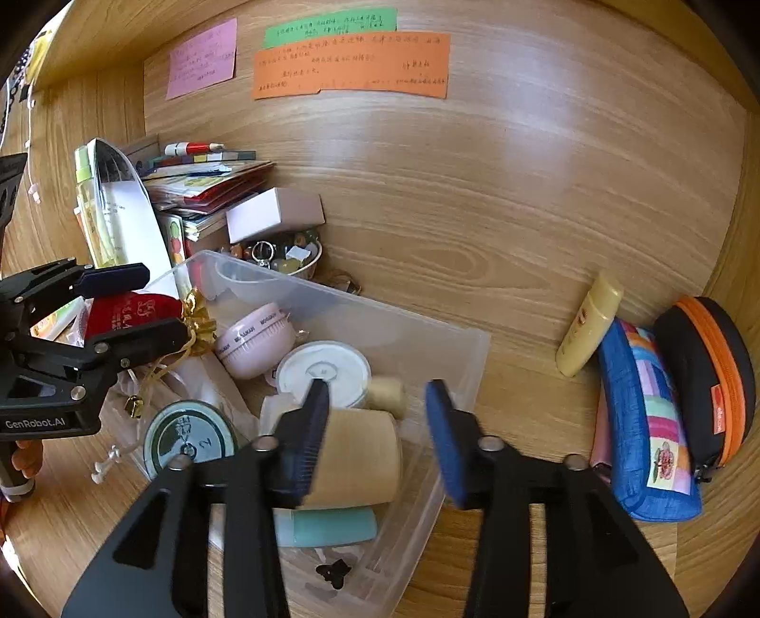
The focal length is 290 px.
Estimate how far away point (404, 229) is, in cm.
27.4
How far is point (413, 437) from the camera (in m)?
0.191
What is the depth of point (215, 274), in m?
0.252
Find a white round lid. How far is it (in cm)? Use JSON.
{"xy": [328, 369], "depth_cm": 19.5}
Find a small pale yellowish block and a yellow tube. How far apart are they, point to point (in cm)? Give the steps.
Small pale yellowish block: at (387, 391), depth ≈ 18.1 cm
Yellow tube: at (589, 323), depth ≈ 20.1 cm
Offset in the image plane ≈ 17.9 cm
Depth offset = 20.1 − 18.1 = 2.0 cm
Straight-line distance = √(offset in the image plane² + depth offset²) = √(17.9² + 2.0²) = 18.0 cm
